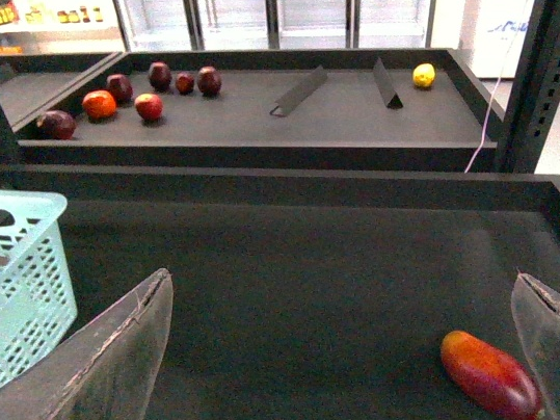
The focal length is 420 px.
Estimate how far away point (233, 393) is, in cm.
50.3
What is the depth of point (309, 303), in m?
0.619
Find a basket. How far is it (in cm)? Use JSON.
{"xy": [24, 297], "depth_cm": 49.2}
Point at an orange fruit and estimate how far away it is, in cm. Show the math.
Location: (98, 103)
Edge pixels: (99, 90), (99, 119)
Span in pixels = 119 - 90 = 29 px
True span ≈ 8.1 cm
Distance = focal length * true span / span in pixels = 420 * 8.1 / 29 = 117.3 cm
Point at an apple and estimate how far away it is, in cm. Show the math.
Location: (149, 105)
Edge pixels: (135, 107), (162, 107)
Span in pixels = 162 - 135 = 27 px
True span ≈ 7.3 cm
Distance = focal length * true span / span in pixels = 420 * 7.3 / 27 = 113.6 cm
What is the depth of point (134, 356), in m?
0.081
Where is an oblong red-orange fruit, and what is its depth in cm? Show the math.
Location: (488, 375)
Edge pixels: (474, 399), (510, 355)
Span in pixels = sqrt((510 - 474)^2 + (399 - 355)^2) = 57 px
True span ≈ 6.6 cm
Distance = focal length * true span / span in pixels = 420 * 6.6 / 57 = 48.6 cm
